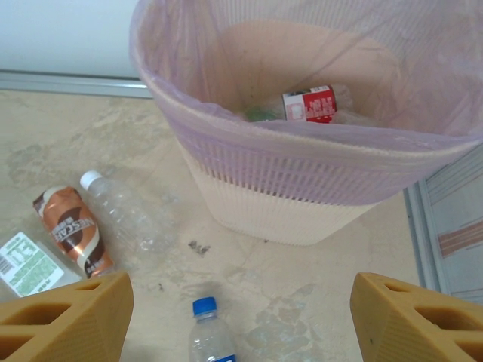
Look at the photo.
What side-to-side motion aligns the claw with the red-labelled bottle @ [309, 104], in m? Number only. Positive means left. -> -0.086
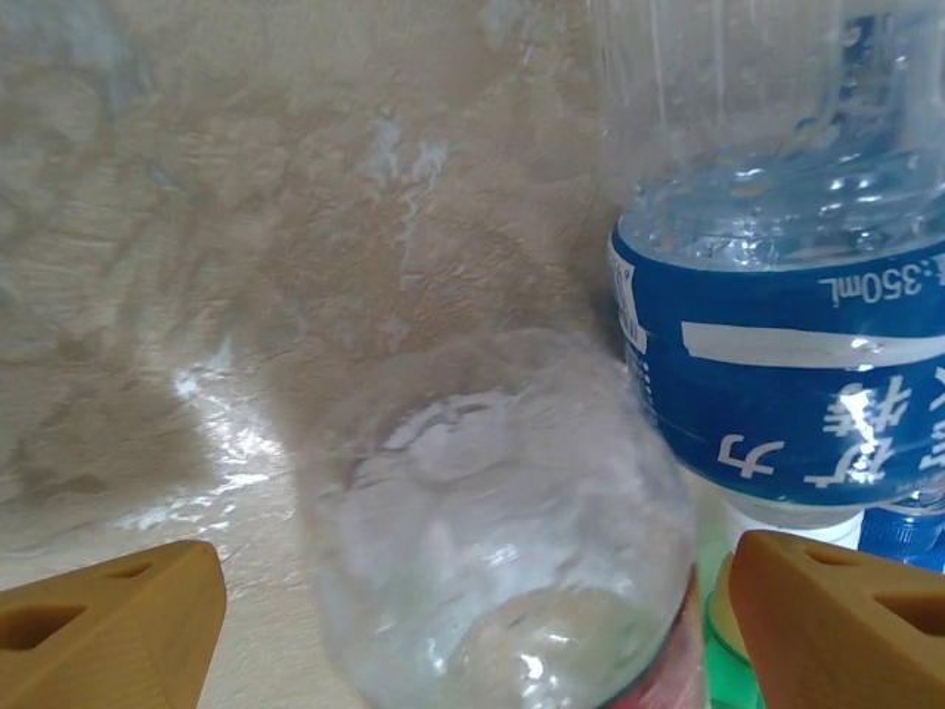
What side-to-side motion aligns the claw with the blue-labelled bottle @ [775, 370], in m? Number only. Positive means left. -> -0.046
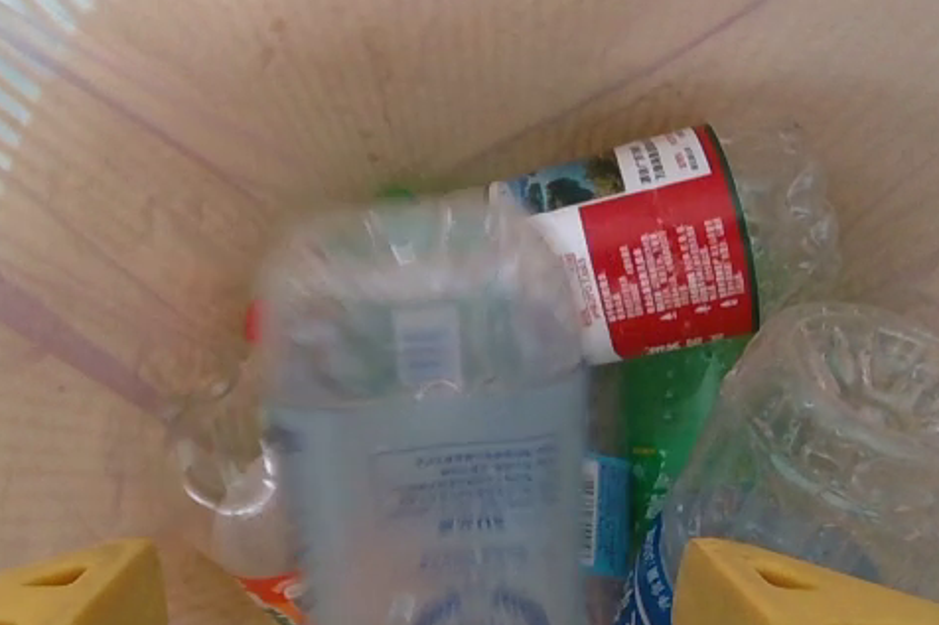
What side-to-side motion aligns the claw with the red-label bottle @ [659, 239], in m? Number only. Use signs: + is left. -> -0.063
